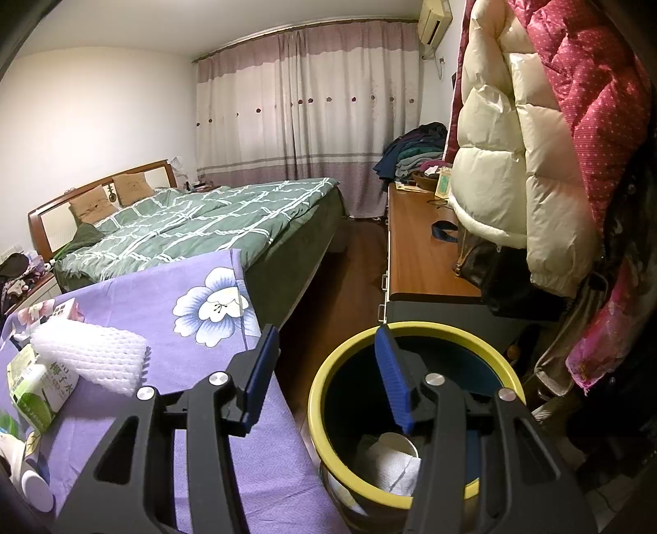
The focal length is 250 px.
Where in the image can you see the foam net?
(90,353)

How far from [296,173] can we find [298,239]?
1957mm

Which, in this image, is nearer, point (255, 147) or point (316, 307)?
point (316, 307)

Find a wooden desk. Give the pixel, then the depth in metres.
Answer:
[419,255], 0.770 metres

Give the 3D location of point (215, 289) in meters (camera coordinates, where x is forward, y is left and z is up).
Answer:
(0.307, 0.143, -0.026)

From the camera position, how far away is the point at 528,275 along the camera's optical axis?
314mm

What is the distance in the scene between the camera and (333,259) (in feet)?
7.021

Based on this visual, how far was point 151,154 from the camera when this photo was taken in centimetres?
224.4

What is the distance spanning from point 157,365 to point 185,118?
364.6 centimetres

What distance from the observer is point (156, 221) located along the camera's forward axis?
56.76 inches

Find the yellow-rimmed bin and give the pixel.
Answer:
[329,415]

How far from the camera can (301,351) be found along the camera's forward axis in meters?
1.247

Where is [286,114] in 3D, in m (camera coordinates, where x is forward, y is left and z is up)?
(2.590, 0.465, 1.841)

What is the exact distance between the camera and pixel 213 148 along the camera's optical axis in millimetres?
2910

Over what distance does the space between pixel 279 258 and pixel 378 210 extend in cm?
206.7

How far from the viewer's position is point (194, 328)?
25.1 cm

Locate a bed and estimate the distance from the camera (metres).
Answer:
[197,230], 1.131 metres

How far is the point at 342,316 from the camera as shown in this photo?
4.884 feet

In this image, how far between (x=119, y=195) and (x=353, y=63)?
2.852 m

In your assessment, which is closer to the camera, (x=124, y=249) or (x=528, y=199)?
(x=528, y=199)
